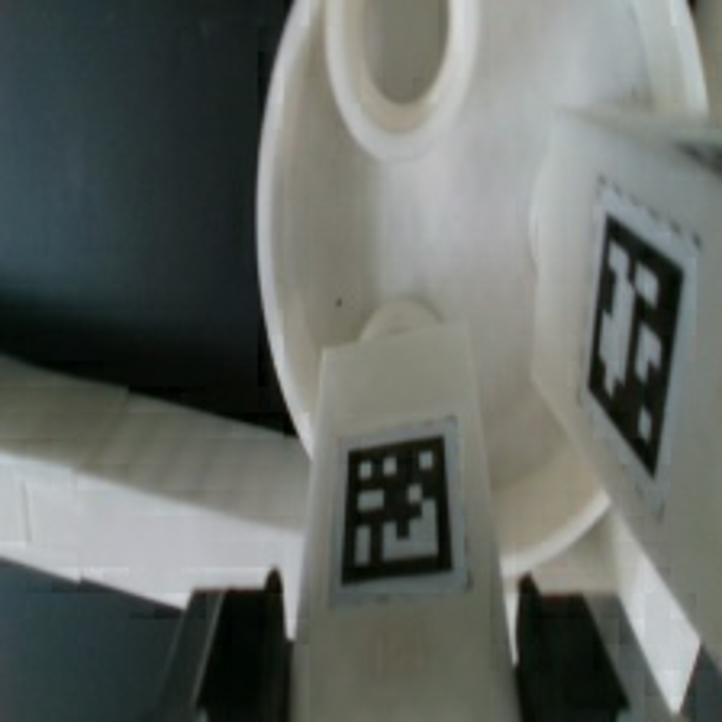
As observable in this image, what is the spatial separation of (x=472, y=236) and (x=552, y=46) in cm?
3.3

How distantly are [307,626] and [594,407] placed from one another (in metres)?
0.063

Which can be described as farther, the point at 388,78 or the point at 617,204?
the point at 388,78

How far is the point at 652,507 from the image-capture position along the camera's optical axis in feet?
0.276

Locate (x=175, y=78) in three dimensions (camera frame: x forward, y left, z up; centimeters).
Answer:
(14.5, 5.4, 4.4)

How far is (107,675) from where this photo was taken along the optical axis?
0.197m

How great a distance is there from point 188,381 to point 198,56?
0.058 m

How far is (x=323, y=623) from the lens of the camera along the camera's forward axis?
0.072m

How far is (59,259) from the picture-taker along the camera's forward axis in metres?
0.161

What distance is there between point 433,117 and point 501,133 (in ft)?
0.059

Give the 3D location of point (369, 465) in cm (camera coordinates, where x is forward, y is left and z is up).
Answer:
(8.4, 0.0, -1.0)

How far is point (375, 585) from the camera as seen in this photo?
0.241 ft

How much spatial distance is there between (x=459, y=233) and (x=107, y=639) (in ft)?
0.510

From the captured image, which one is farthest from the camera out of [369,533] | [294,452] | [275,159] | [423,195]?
[294,452]

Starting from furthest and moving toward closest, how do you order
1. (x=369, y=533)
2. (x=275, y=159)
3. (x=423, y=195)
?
1. (x=423, y=195)
2. (x=275, y=159)
3. (x=369, y=533)

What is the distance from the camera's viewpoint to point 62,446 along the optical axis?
0.479ft

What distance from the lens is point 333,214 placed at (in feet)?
0.459

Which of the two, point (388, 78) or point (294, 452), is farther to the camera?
point (294, 452)

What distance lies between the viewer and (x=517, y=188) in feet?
0.444

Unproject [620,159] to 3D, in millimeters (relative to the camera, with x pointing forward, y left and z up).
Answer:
(91, -45, 20)

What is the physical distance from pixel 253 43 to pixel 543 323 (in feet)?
0.289

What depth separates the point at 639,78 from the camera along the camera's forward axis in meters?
0.122

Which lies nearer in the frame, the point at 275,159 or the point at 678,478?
the point at 678,478
